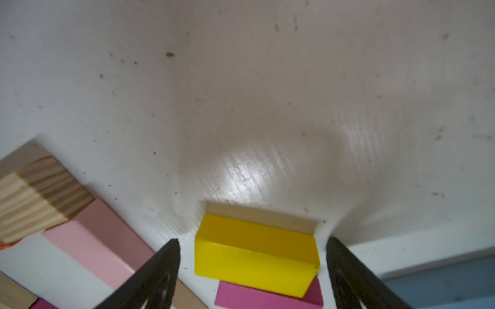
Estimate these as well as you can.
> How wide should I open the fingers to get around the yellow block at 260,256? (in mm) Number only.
33
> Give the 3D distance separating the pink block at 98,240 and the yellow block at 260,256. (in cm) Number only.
8.8
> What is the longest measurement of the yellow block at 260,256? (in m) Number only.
0.060
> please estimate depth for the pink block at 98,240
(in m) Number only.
0.094
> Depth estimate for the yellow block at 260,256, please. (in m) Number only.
0.084
